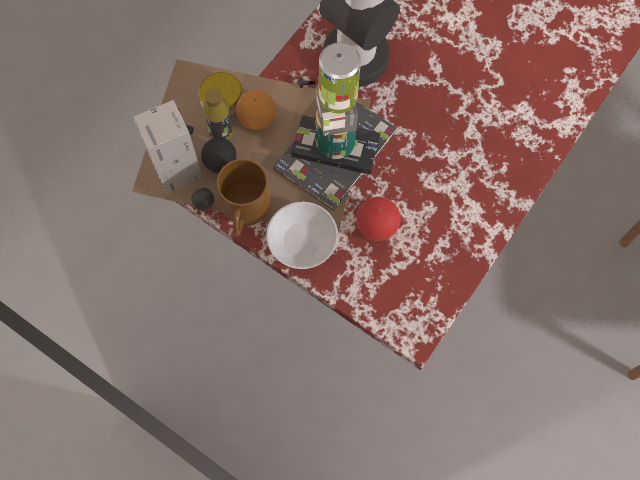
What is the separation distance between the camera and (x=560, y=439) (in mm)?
2304

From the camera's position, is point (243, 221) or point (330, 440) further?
point (330, 440)

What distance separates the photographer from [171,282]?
244.4 centimetres

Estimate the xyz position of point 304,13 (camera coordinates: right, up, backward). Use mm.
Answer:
(-49, 711, -2741)

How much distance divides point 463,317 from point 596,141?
68.7cm

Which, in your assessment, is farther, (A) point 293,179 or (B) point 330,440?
(B) point 330,440

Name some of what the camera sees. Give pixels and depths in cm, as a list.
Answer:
- bottle [217,115]: 158.6 cm
- bowl [302,235]: 161.7 cm

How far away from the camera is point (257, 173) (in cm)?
159.6

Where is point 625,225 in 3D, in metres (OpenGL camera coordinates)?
(0.877, 0.042, -2.508)

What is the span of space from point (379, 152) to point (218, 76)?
345mm

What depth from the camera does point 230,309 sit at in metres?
2.42

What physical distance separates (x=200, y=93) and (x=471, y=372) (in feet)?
3.72

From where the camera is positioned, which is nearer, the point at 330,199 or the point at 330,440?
the point at 330,199

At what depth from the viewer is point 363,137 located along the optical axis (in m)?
1.65

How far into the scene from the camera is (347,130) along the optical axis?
5.004 ft

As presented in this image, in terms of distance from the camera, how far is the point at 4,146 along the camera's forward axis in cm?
258.2

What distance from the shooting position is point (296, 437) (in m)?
2.30

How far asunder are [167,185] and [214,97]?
7.46 inches
